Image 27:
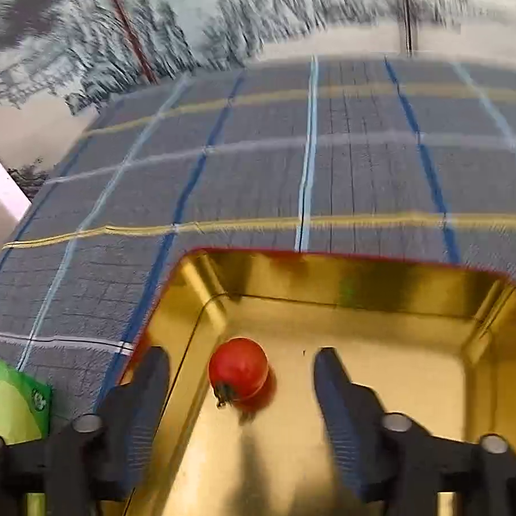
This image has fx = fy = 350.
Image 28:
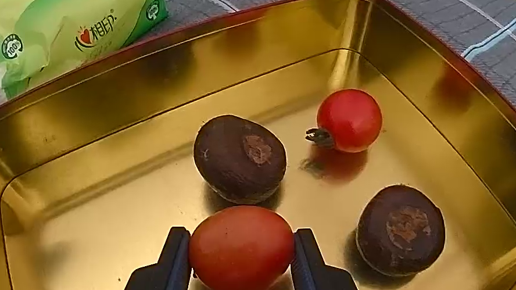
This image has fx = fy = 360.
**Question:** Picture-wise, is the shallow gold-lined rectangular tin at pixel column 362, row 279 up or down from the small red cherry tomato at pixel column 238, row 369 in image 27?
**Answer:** up

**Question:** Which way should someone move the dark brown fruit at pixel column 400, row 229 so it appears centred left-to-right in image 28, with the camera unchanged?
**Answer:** left

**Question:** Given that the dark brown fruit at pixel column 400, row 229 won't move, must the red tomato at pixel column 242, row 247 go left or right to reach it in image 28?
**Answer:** right

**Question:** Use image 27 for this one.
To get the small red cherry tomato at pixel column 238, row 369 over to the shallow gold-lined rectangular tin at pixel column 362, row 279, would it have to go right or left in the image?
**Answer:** right

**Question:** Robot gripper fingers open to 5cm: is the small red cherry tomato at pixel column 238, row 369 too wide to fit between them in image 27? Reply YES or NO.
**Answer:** NO

